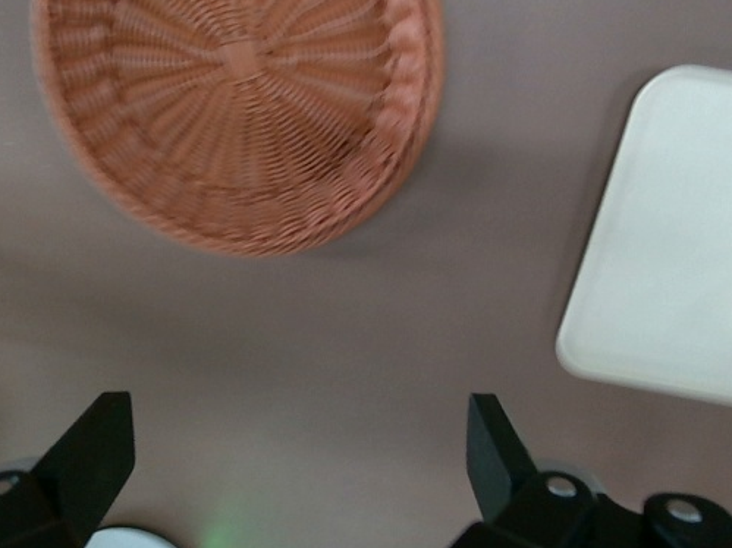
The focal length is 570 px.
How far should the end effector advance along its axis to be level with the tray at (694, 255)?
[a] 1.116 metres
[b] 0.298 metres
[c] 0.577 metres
b
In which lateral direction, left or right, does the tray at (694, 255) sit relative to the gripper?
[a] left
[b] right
b
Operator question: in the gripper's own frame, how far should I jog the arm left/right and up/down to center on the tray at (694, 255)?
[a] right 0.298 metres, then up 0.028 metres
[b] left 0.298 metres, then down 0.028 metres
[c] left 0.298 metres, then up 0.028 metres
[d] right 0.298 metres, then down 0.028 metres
d
